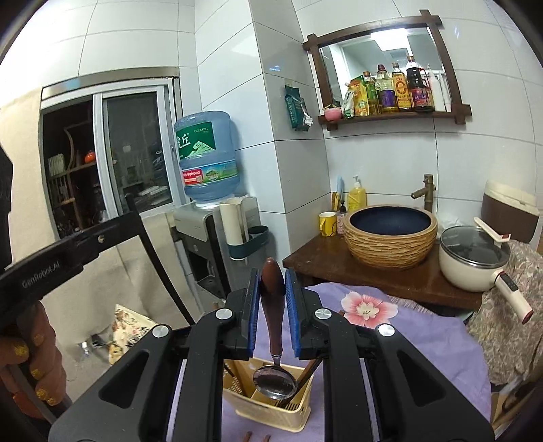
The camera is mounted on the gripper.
Estimate the true distance between the surface at (120, 332) and the surface at (280, 197). I need it in millimeters. Just the number. -> 791
depth of the surface at (256, 82)
I need it in millimeters. Just the number. -> 728
Camera-to-surface at (155, 247) range, in millimeters? Just the number. -> 932
Are the camera and the surface at (280, 197) more than 2000 mm apart? Yes or no? -> No.
distance camera the surface at (353, 100)
I need it in millimeters. Just the number. -> 785
